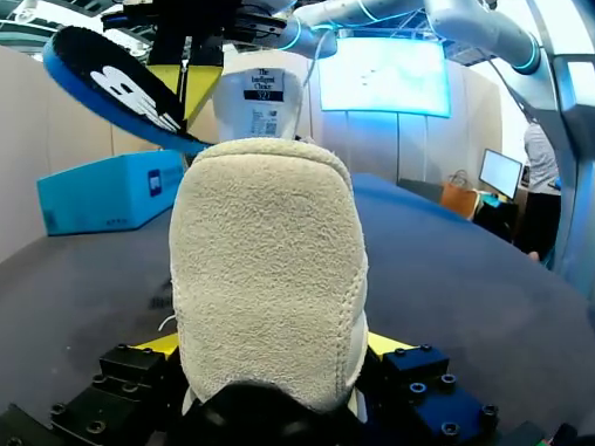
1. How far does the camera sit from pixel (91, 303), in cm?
about 16.8 centimetres
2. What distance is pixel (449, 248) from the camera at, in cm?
about 29.5 centimetres
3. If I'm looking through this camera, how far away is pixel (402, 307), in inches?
about 7.2 inches
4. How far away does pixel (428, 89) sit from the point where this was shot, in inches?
about 59.8 inches
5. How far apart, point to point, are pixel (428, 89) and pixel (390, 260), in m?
about 1.889 metres
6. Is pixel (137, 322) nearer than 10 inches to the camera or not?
yes
